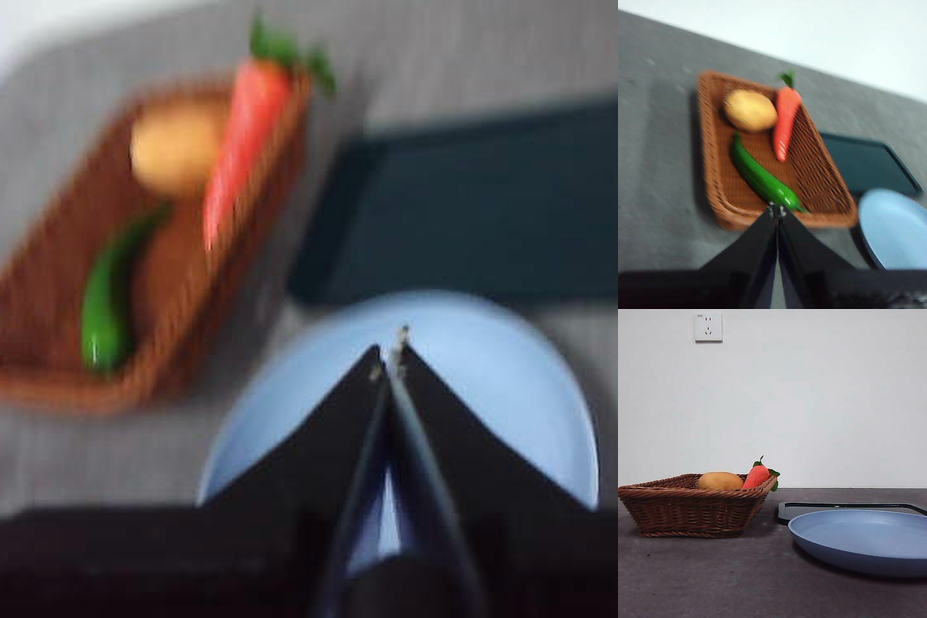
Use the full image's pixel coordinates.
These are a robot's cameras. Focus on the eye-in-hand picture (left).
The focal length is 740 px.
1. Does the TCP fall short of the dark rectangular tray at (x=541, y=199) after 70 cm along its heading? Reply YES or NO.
NO
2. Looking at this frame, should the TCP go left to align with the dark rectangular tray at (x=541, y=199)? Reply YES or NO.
NO
